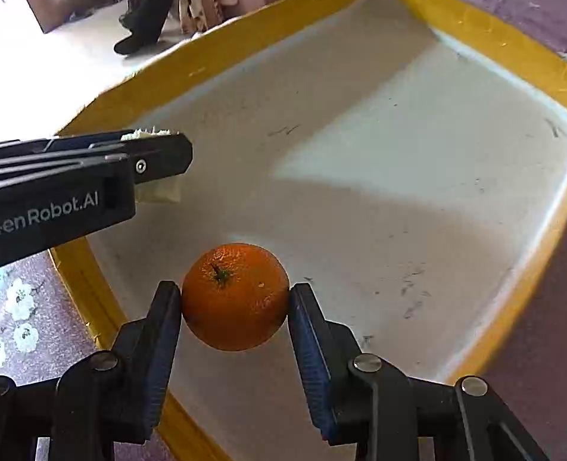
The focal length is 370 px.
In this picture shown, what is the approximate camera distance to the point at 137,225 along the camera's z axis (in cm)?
18.7

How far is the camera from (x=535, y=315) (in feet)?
0.489

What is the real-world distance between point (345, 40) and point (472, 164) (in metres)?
0.145

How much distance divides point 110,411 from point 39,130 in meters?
1.849

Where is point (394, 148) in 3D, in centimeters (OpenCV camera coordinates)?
(6.6, -4.7, 20.4)

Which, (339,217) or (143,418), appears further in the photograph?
(339,217)

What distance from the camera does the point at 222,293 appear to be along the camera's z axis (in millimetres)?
109

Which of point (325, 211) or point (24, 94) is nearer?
point (325, 211)

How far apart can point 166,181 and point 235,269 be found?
0.083 meters

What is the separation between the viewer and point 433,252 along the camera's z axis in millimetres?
169

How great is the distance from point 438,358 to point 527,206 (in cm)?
10.4

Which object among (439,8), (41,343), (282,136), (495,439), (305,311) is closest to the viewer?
(495,439)

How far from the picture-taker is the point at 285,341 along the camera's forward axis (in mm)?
152

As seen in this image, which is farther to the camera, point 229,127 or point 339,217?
point 229,127

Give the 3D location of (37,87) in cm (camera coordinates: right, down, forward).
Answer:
(-141.3, -81.6, 165.2)

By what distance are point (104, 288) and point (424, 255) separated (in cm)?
15.1

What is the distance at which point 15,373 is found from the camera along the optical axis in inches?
5.48

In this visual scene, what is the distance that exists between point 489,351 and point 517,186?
0.123 meters

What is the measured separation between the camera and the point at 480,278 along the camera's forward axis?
160mm

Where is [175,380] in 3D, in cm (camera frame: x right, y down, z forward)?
(-4.5, 6.6, 14.4)

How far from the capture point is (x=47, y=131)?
4.649 ft

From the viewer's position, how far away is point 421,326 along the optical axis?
0.152 metres

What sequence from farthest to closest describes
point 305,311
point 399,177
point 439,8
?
point 439,8
point 399,177
point 305,311
